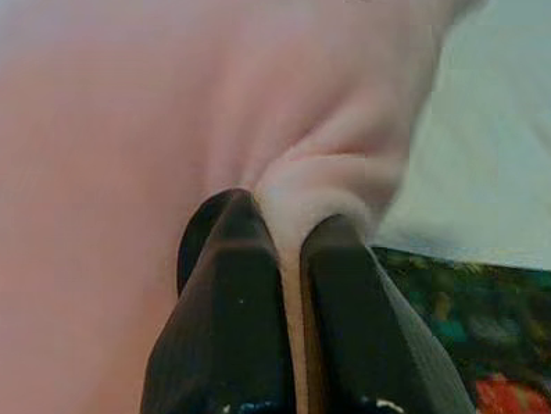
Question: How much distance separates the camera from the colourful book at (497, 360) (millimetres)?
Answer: 373

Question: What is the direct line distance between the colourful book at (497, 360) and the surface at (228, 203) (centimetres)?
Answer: 33

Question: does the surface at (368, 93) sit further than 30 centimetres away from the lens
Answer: No.

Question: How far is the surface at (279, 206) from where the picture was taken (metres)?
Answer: 0.09

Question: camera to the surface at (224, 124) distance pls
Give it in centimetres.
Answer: 13

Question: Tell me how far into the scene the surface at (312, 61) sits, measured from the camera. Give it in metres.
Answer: 0.13

